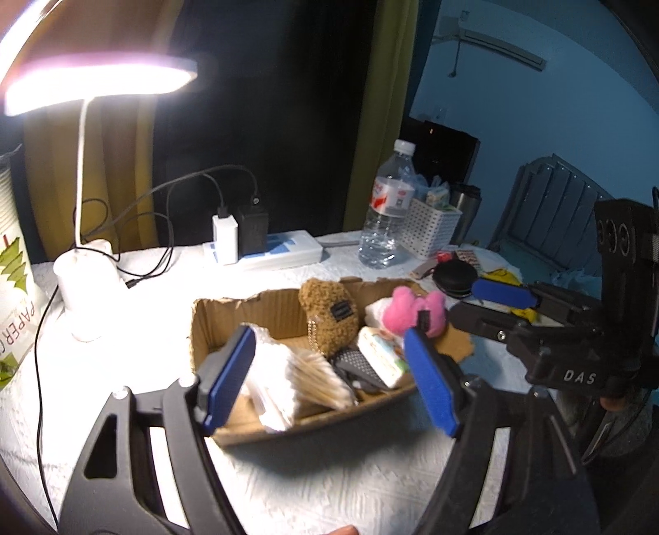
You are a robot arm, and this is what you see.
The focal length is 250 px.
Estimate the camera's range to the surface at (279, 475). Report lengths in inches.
5.9 inches
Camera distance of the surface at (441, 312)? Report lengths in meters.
0.257 meters
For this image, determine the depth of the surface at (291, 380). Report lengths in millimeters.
164 millimeters
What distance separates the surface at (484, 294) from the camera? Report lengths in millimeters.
185 millimeters
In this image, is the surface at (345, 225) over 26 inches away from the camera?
yes
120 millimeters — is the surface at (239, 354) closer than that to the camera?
yes
